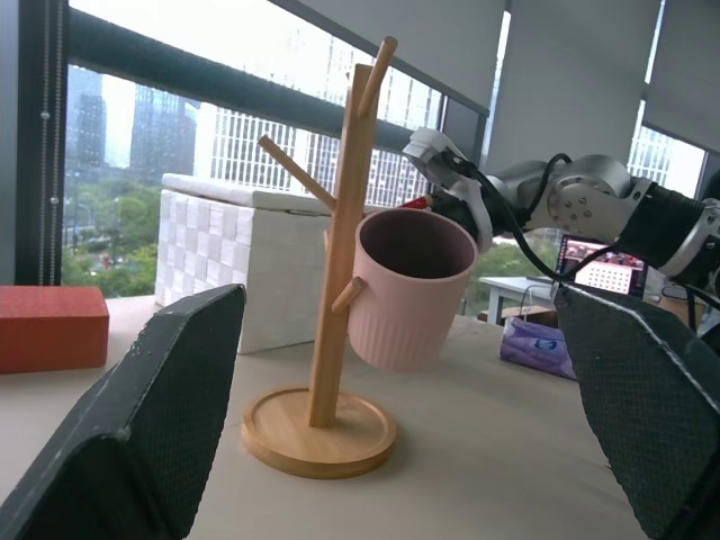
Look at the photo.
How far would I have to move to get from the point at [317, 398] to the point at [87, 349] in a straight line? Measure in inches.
About 9.5 inches.
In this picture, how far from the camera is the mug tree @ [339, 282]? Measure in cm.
The camera is 33.2 centimetres from the mug tree @ [339, 282].
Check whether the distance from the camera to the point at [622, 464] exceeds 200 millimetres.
no
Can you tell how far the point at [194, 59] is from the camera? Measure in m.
Roughly 0.869 metres.
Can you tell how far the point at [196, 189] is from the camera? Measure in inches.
21.8 inches, roughly.
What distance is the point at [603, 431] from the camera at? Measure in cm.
8.0 centimetres, roughly.
